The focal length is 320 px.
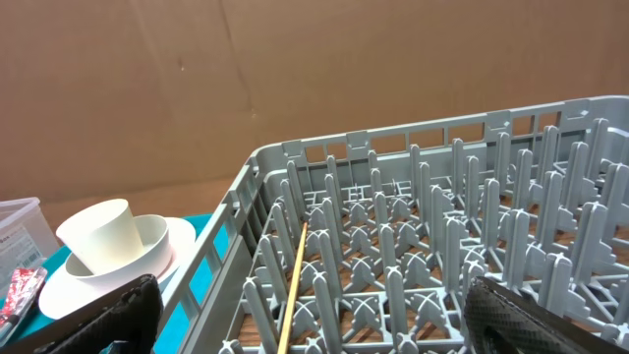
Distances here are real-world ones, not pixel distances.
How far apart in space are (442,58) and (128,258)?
55.5 cm

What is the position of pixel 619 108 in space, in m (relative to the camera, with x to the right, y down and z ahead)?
(0.380, -0.083, 0.390)

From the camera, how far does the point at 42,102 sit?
2.020 feet

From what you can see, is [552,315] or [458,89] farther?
[458,89]

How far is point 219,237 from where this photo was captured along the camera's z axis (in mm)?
457

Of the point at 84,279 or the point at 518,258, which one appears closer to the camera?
the point at 518,258

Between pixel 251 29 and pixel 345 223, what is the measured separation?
356 mm

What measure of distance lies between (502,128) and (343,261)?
0.277 meters

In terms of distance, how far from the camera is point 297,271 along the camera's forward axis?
1.072ft

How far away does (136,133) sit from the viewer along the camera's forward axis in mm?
632

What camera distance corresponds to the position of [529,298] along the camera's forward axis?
0.889 ft

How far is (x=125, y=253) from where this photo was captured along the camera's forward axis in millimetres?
385

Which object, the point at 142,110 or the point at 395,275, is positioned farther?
the point at 142,110

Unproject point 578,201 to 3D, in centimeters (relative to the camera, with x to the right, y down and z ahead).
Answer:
(30.5, 2.9, 36.0)

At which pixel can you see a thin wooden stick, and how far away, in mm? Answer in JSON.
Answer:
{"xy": [293, 285], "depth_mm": 310}

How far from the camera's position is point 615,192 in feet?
1.071

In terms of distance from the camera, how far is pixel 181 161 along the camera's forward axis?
0.655 m

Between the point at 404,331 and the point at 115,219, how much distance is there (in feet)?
1.082
